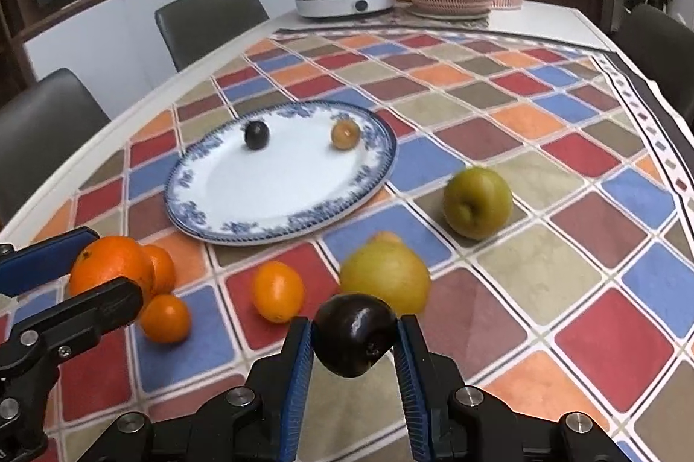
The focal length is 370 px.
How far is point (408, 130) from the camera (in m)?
0.365
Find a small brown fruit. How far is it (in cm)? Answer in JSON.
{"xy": [346, 135], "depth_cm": 33.1}
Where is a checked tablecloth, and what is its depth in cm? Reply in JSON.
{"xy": [614, 342], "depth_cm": 17.8}
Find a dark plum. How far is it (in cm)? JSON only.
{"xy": [355, 335], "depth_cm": 10.7}
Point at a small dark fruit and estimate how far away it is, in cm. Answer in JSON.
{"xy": [256, 135], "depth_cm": 35.7}
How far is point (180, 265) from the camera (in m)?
0.265
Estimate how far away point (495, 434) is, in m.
0.062
